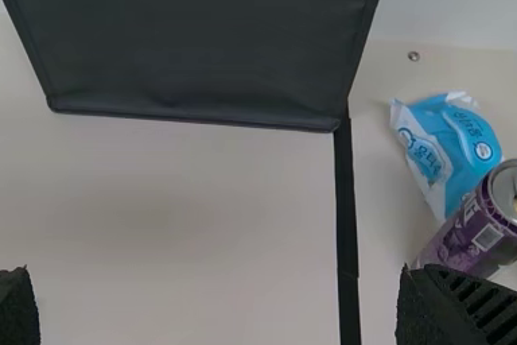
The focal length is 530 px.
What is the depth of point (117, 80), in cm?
48.1
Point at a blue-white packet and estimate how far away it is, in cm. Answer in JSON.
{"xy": [453, 147], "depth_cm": 47.0}
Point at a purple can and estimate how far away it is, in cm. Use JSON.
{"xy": [516, 208], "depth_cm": 33.9}
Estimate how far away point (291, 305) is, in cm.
45.4
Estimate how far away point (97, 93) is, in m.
0.500
